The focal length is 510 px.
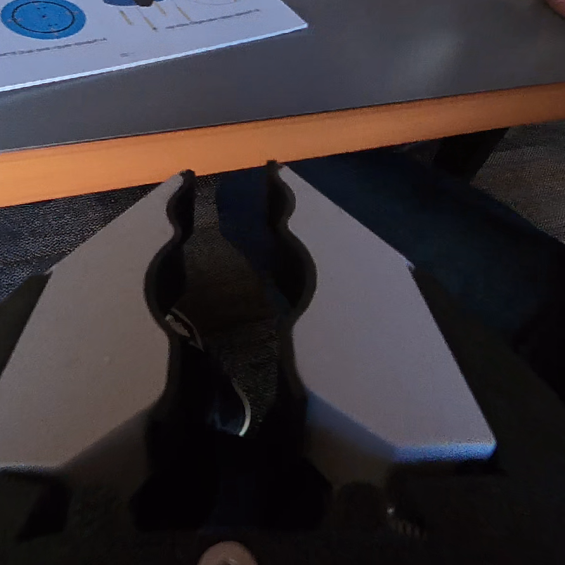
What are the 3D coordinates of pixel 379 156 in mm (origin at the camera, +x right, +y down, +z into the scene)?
(76, -106, 411)

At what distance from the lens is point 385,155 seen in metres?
0.416

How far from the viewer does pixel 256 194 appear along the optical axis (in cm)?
39.4

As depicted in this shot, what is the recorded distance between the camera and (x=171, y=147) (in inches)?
8.27

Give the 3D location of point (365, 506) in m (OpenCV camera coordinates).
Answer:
(0.009, 0.025, 0.063)

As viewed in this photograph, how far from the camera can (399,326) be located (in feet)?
0.285

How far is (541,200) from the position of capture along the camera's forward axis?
1424 mm

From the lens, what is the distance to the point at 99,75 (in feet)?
0.702

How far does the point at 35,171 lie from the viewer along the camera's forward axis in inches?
7.48

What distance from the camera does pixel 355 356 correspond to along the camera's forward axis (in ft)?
0.267

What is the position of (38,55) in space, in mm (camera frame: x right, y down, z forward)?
(-111, -104, 211)

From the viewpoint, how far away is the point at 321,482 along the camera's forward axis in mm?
253
